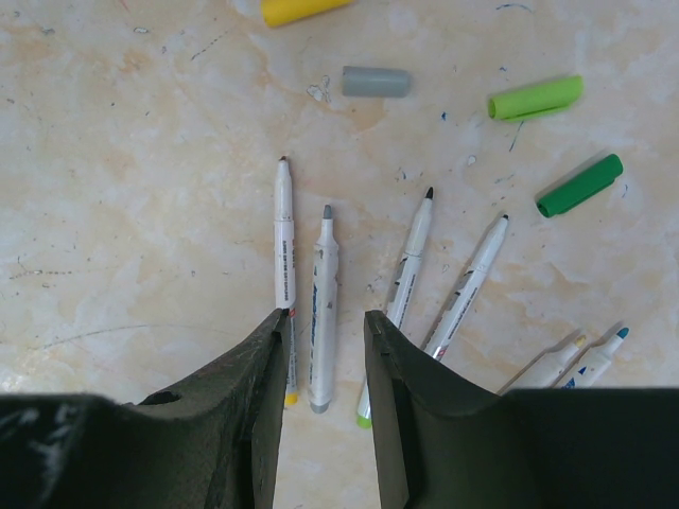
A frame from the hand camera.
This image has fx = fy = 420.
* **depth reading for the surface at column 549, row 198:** 8 in.
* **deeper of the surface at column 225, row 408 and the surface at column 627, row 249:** The surface at column 627, row 249.
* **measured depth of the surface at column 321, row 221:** 8 in.
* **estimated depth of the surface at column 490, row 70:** 8 in.
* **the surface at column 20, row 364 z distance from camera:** 9 in.
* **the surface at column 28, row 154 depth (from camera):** 8 in.
